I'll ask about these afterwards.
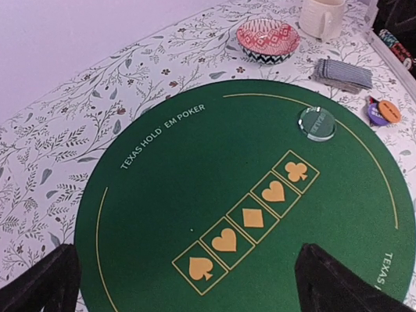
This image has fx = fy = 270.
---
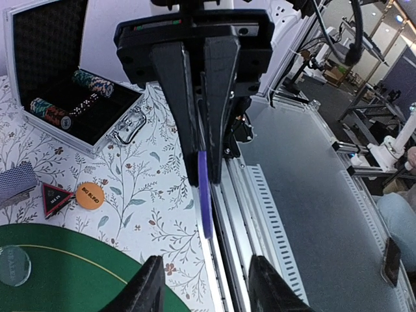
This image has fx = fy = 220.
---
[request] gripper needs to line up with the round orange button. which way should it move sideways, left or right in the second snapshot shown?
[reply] left
